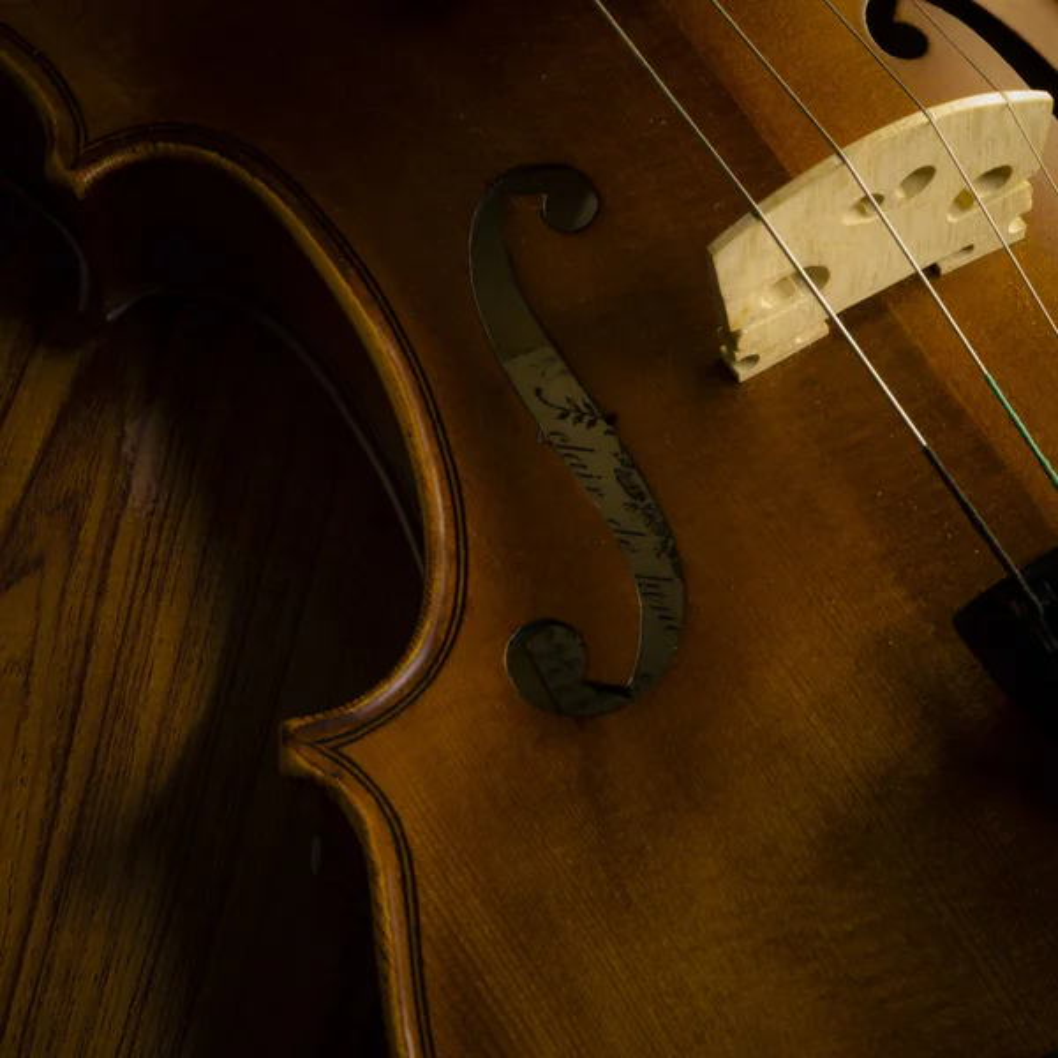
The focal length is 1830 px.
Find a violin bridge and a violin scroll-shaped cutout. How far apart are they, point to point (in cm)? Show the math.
Violin bridge: at (861, 233), depth ≈ 20.9 cm
Violin scroll-shaped cutout: at (582, 452), depth ≈ 21.4 cm
Gap across the image ≈ 4.0 cm
Depth gap = 21.4 - 20.9 = 0.5 cm
Straight-line distance = √(gap across the image² + depth gap²) = √(4.0² + 0.5²) = 4.0 cm
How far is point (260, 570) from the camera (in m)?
0.267
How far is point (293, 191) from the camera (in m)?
0.235
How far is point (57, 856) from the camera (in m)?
0.246
